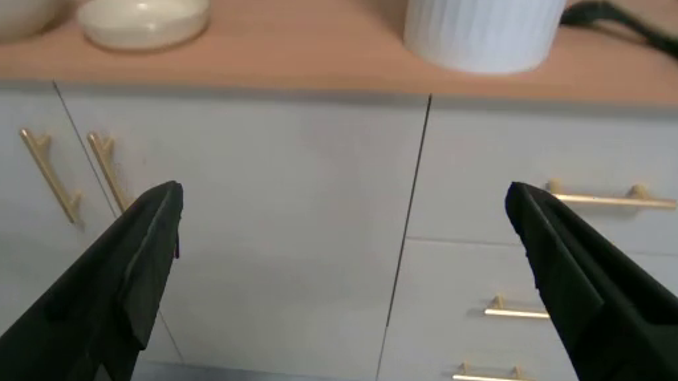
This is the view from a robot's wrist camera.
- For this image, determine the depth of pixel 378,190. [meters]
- 0.503 m
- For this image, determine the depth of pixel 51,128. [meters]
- 0.447 m
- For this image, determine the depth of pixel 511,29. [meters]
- 0.371 m
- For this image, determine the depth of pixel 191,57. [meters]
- 0.399 m
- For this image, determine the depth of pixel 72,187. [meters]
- 0.511 m
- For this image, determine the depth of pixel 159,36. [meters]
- 0.394 m
